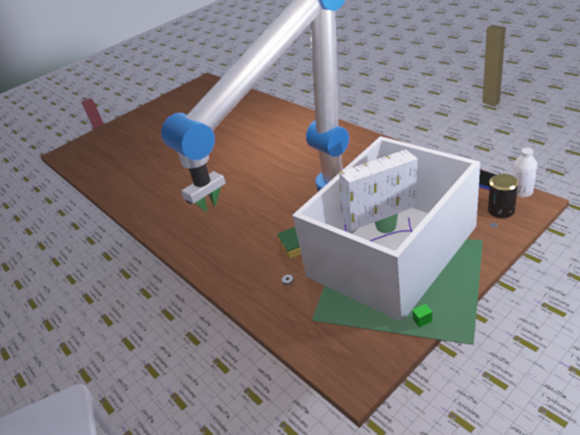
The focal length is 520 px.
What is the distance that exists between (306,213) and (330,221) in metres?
0.122

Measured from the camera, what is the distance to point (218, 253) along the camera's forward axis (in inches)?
62.32

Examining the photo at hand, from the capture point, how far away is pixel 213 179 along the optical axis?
4.524ft

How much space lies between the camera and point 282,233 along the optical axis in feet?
5.085

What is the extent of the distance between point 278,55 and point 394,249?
605 millimetres

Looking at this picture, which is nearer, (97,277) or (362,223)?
(362,223)

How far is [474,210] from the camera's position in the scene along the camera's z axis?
1.416 meters

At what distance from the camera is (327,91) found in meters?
1.503

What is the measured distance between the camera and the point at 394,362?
46.68 inches

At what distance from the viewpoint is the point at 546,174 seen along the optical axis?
252.8 centimetres

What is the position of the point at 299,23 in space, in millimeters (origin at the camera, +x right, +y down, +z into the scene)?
(25, -494, 1337)

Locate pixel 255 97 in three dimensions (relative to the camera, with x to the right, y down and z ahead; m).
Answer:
(-0.153, -0.542, 2.363)

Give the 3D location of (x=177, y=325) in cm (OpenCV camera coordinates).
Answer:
(-47.1, 45.3, 220.3)

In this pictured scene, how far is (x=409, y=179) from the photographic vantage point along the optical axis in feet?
4.543

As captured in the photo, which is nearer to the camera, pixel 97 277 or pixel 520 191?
pixel 520 191

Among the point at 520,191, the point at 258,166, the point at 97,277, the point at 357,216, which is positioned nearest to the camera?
the point at 357,216

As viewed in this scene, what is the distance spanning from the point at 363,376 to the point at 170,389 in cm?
104.1

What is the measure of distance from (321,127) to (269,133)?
0.551 m

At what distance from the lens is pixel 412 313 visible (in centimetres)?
127.8

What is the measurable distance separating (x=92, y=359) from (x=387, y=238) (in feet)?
4.467

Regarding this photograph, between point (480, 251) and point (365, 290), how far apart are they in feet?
1.157

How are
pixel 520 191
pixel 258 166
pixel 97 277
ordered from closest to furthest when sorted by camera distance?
pixel 520 191
pixel 258 166
pixel 97 277
